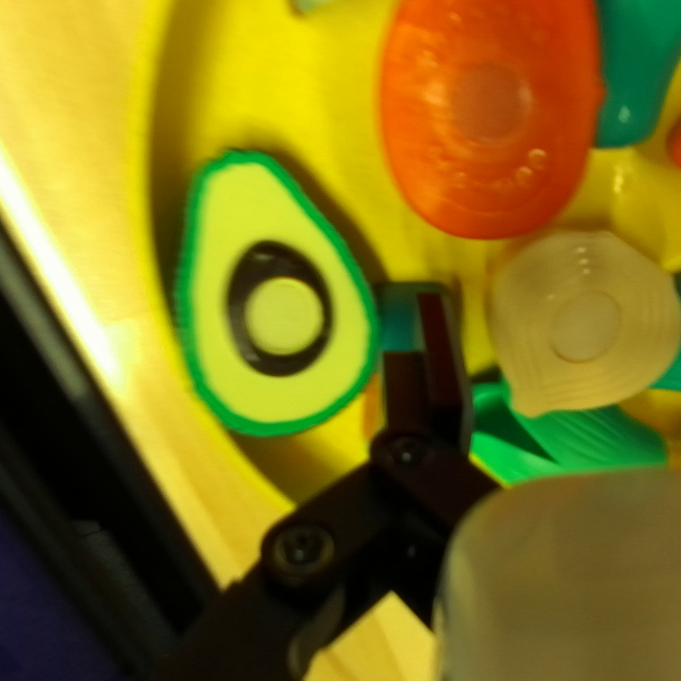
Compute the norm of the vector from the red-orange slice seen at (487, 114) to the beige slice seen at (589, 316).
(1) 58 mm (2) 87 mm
1
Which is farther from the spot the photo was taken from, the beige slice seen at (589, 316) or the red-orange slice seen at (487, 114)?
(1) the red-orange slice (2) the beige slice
2
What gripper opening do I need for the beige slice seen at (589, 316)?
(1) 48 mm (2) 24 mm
1
